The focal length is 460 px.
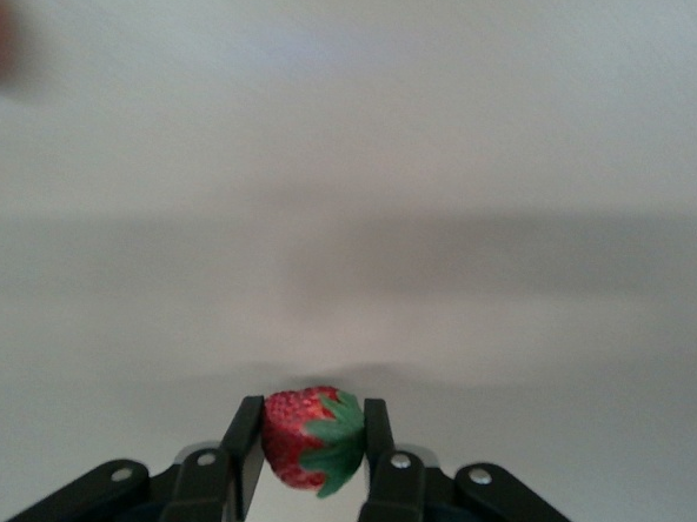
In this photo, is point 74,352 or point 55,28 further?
point 74,352

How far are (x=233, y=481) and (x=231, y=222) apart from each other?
3.38 inches

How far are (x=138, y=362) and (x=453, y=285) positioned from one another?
0.13 metres

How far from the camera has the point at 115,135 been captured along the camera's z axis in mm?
157

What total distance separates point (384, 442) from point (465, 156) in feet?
0.31

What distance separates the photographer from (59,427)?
191 millimetres

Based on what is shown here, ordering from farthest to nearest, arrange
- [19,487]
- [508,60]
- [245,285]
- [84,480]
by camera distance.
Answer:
[19,487]
[245,285]
[508,60]
[84,480]

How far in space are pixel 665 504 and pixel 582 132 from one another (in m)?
0.16

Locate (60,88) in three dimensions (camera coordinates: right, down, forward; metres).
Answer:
(-0.098, -0.059, 0.153)

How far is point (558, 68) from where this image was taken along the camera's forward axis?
0.480 ft

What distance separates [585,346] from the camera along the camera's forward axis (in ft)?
0.57

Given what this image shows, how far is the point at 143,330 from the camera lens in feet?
0.58

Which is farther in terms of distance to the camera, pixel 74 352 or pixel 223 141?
pixel 74 352

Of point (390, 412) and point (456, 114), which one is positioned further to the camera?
point (390, 412)

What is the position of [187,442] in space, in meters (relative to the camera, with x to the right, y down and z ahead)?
(-0.068, 0.077, 0.191)

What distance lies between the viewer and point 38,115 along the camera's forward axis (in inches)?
6.14

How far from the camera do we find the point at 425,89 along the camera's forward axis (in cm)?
15.0

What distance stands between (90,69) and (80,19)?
1.5 cm

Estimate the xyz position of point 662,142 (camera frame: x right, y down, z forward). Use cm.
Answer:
(10.5, -4.0, 15.1)

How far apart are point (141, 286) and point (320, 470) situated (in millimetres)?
97

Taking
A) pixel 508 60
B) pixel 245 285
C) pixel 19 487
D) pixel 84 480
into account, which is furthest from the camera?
pixel 19 487

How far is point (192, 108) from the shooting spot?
15.4 cm

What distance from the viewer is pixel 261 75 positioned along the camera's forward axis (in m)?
0.15
